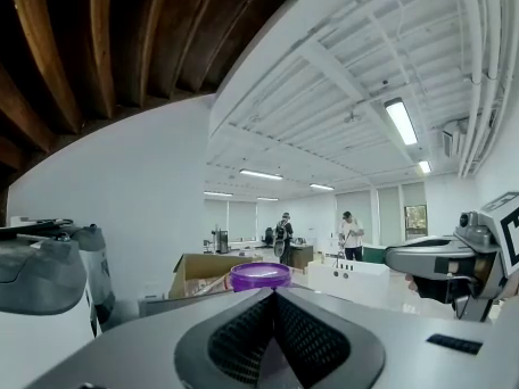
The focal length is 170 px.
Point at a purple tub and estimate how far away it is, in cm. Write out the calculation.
Position in the image: (260, 273)
Opposite edges: (228, 278), (289, 272)
Apparent size = √((289 - 228)² + (278 - 272)²) = 61 px
True size ≈ 16.1 cm
Depth = focal length · true size / apparent size = 170 · 16.1 / 61 = 44.9 cm
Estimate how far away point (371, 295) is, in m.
2.420
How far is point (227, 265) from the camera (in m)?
1.203
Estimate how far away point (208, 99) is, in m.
1.668
